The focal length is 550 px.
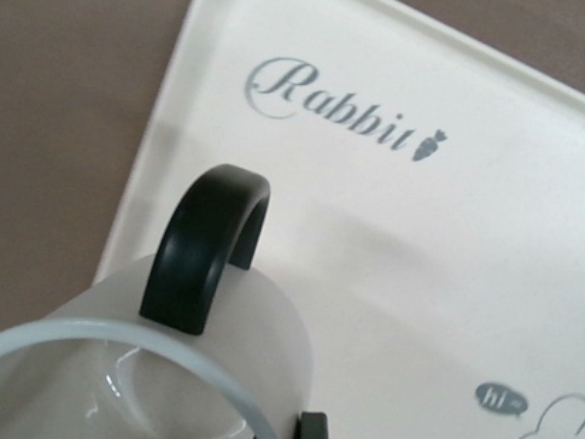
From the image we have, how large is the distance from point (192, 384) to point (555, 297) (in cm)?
16.5

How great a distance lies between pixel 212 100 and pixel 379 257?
10.0 centimetres

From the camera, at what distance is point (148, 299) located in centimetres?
12.5

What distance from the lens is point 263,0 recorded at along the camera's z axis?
0.747ft

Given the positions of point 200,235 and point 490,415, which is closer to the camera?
point 200,235

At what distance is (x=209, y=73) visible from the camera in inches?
9.31

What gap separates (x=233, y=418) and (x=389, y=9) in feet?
0.561

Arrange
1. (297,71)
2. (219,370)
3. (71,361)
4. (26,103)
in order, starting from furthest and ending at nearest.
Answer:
(26,103), (297,71), (71,361), (219,370)

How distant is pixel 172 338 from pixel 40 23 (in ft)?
0.604

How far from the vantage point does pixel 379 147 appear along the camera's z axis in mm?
236

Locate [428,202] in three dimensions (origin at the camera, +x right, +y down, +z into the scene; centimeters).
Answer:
(6.0, -0.7, 23.9)

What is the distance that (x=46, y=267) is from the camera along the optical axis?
270mm

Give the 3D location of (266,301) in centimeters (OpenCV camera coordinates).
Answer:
(-0.9, 2.8, 18.7)

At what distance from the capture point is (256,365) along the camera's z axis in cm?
13.5

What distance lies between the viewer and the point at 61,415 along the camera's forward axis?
0.170 metres

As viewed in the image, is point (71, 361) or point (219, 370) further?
point (71, 361)

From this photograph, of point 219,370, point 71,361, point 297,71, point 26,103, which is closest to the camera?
point 219,370

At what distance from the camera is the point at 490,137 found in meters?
0.231

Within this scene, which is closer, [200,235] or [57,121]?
[200,235]

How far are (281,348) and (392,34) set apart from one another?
0.135 metres

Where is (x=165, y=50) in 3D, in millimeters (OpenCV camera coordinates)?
(-53, -71, 241)

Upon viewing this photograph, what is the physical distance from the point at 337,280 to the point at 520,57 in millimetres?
123

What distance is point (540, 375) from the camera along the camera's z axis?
25.1 cm
